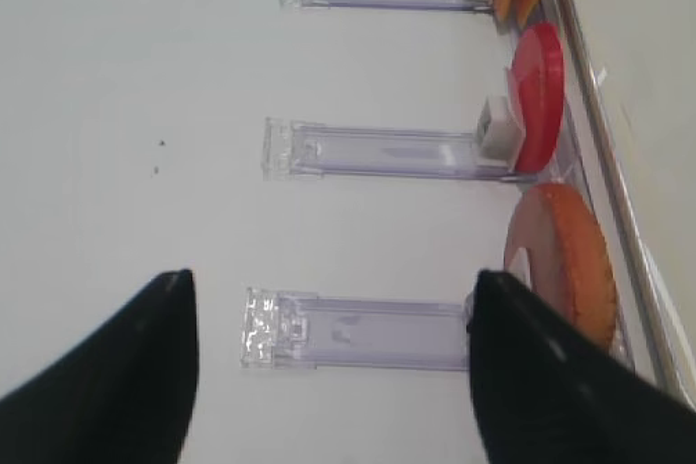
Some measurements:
Input: How much reach is still needed along the approach axis to get level with the tray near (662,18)? Tell me briefly.
Output: I'd say 37.8 centimetres.
Input: gripper to the tray: go left or go right? Tell me briefly.
Output: Confirmed: right.
